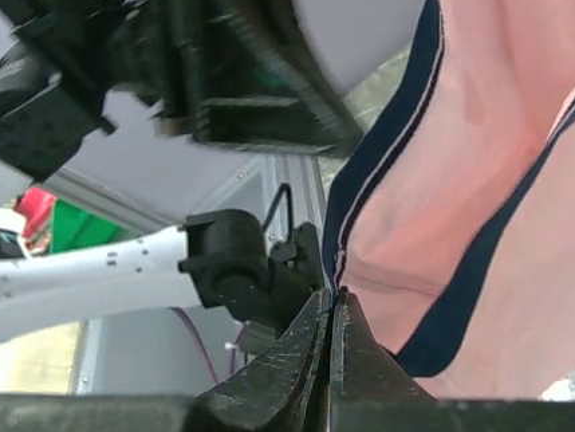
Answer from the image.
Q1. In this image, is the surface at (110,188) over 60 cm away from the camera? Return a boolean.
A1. true

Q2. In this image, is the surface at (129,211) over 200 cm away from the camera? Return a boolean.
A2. false

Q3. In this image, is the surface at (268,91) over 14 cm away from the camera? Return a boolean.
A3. true

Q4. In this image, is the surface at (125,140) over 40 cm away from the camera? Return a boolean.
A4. true

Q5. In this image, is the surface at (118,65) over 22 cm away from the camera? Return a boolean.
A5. true

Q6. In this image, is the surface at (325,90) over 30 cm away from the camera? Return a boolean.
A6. false

